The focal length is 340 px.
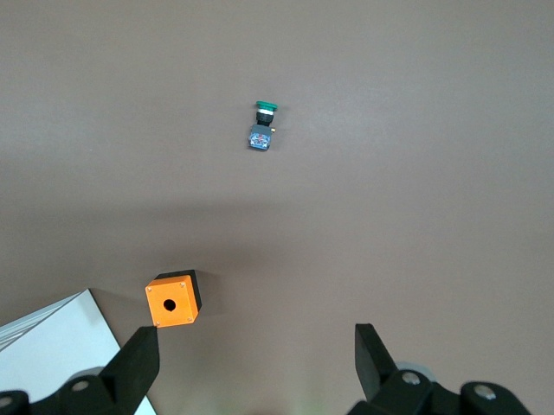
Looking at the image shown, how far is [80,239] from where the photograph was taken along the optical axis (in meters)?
0.63

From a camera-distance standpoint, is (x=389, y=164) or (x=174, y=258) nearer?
(x=389, y=164)

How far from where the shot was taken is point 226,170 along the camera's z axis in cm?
60.3

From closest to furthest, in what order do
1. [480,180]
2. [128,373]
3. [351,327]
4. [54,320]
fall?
[128,373] → [54,320] → [480,180] → [351,327]

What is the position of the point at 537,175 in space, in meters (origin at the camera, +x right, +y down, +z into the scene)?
(0.460, -0.060, 0.591)

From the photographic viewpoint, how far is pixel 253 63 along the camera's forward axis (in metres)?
0.57

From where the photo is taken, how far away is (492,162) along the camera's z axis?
0.59 metres

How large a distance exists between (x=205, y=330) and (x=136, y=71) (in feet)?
1.64

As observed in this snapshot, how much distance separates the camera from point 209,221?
0.62m

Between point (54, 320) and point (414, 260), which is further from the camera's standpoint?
point (414, 260)

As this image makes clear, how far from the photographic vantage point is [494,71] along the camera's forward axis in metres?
0.56

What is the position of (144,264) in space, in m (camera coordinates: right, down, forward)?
(-0.257, 0.108, 0.639)

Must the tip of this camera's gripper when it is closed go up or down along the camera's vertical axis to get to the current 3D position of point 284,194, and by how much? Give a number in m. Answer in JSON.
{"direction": "up", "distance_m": 0.087}

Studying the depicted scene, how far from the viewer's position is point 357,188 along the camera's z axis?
60.3cm

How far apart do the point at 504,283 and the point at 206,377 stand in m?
0.61

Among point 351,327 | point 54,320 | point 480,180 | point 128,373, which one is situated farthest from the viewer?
point 351,327

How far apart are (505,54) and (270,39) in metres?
0.39

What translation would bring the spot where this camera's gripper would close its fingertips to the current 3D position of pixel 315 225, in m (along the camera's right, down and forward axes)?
(0.078, -0.030, 0.454)

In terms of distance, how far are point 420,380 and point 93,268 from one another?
67.7 cm

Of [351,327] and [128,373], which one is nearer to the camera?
[128,373]

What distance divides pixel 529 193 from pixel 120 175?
0.74 metres

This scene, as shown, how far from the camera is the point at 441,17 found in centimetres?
54.8

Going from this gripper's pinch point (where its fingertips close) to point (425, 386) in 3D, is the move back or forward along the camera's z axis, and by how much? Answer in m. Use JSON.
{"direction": "back", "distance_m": 0.064}

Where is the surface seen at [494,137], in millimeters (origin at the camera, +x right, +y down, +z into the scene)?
(377, -126, 581)

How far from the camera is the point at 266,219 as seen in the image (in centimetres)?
61.8

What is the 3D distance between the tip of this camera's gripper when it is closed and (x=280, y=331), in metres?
0.53

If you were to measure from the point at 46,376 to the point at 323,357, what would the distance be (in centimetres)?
47.1
